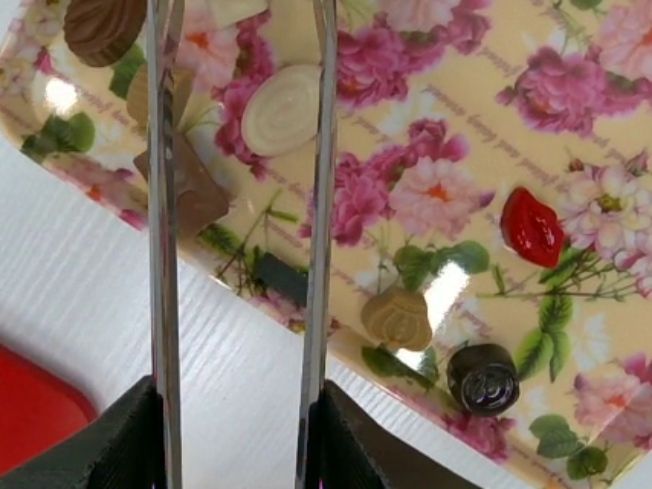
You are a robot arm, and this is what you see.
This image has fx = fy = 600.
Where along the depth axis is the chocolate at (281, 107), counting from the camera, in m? 0.212 meters
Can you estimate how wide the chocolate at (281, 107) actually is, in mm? 26 millimeters
